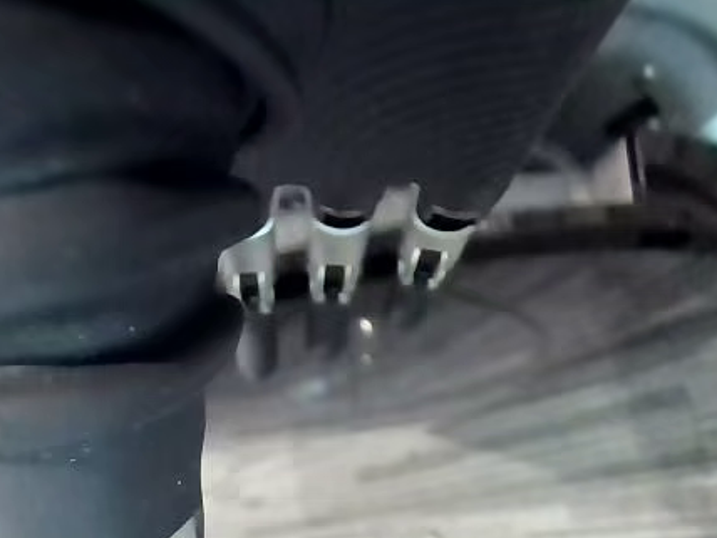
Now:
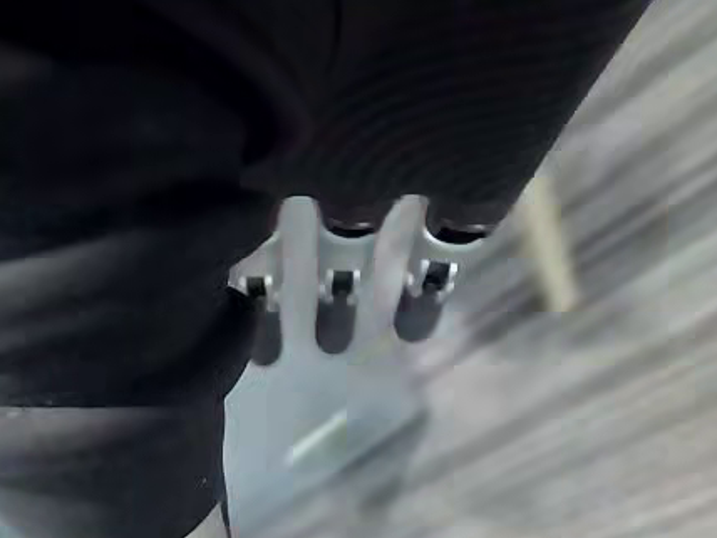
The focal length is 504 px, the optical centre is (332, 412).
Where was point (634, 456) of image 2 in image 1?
out of view
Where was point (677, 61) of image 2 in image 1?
out of view
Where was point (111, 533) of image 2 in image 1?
on the gripper
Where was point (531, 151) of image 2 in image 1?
on the gripper
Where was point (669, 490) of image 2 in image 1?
out of view
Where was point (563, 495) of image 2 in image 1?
out of view
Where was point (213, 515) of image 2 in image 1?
on the gripper
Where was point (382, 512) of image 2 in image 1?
out of view
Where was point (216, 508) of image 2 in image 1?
on the gripper
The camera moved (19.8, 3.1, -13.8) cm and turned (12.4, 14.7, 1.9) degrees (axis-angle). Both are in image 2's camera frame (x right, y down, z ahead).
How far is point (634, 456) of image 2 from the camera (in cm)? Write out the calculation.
Same point in image 1: out of view, so can't triangulate
Depth by eye ≈ 55.2 cm
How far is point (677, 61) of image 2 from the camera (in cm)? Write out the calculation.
Same point in image 1: out of view, so can't triangulate
Depth by eye ≈ 56.0 cm
